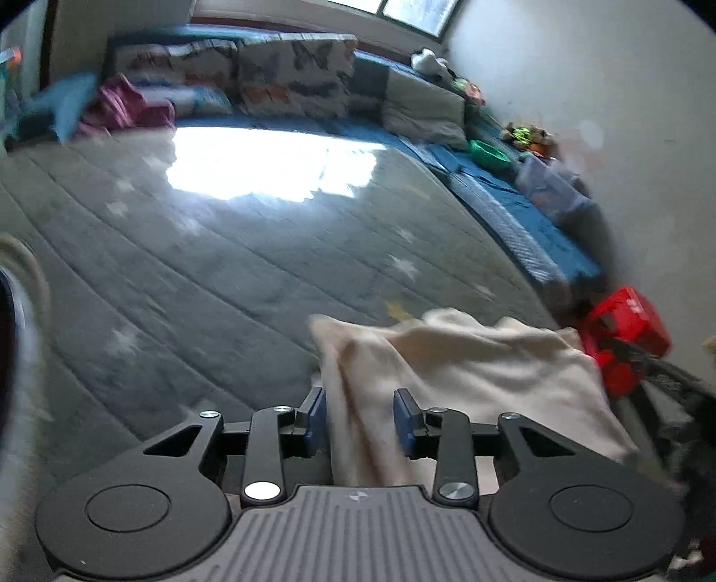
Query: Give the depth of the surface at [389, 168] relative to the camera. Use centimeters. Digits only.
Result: 46.1
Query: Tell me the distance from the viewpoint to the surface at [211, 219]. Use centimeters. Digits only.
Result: 26.6
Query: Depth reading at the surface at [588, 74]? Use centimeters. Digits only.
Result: 128.6
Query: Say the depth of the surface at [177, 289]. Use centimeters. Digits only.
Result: 21.0
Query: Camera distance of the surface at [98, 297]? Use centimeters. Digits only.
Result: 18.0
